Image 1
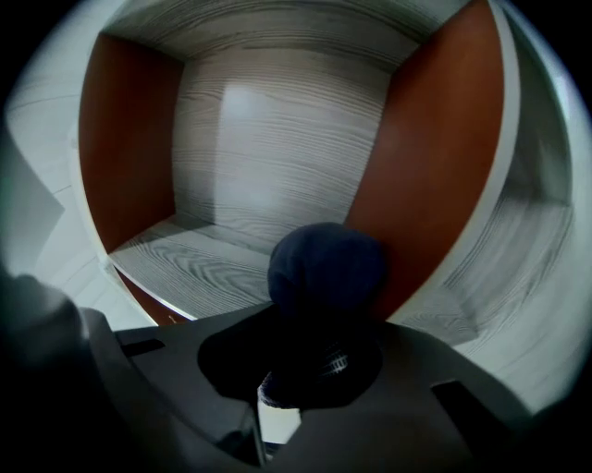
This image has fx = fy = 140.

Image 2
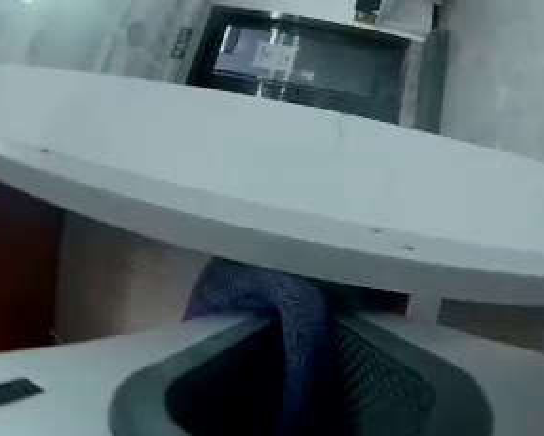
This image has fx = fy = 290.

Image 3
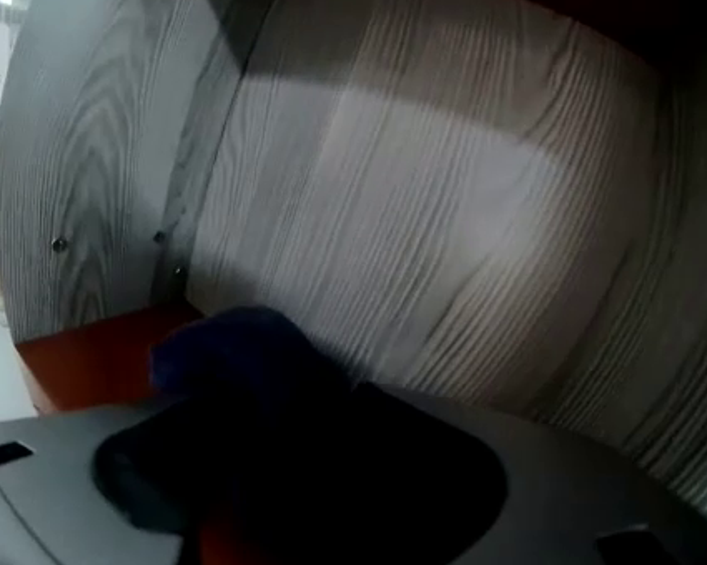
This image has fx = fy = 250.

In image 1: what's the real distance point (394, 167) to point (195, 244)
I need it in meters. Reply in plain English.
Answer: roughly 0.234 m
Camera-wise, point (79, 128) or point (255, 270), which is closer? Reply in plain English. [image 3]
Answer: Point (79, 128) is the nearer one.
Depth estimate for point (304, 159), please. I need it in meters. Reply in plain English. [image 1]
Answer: Approximately 0.145 m.
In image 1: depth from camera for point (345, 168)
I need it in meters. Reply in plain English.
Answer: Maybe 0.144 m.
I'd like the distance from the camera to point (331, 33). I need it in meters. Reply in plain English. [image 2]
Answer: Approximately 2.657 m.
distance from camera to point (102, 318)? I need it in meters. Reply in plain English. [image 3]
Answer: Approximately 0.117 m.
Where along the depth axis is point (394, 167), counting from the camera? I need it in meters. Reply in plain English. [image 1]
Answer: Roughly 0.102 m.
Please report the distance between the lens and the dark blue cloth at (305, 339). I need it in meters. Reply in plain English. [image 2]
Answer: It's roughly 0.103 m from the lens.
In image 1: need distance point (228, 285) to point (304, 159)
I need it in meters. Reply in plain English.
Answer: roughly 0.155 m
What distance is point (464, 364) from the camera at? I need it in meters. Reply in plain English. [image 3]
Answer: Looks like 0.128 m.
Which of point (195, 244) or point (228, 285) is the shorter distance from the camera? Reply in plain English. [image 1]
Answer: Point (228, 285) is closer.
